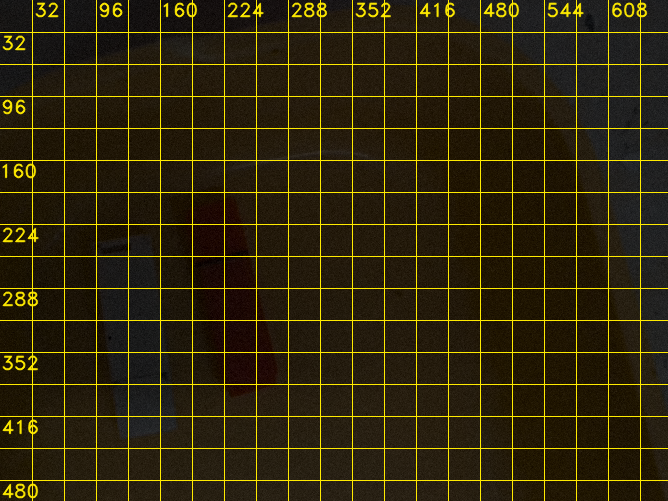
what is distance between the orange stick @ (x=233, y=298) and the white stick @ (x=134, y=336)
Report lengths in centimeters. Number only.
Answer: 3.1
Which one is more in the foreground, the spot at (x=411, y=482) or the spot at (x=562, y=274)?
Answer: spot at (x=562, y=274)
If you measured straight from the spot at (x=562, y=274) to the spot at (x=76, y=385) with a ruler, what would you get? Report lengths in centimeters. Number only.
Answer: 14.0
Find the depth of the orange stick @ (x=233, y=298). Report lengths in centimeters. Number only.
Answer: 20.3
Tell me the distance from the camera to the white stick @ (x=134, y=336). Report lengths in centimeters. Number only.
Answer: 19.6
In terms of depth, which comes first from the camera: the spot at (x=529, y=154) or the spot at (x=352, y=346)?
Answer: spot at (x=529, y=154)
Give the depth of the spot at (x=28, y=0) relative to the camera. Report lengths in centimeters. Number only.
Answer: 20.9
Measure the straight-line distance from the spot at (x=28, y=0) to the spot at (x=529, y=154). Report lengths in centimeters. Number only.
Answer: 16.0
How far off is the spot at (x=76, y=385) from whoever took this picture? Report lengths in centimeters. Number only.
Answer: 19.8
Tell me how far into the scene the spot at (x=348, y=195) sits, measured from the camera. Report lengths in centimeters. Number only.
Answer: 22.0
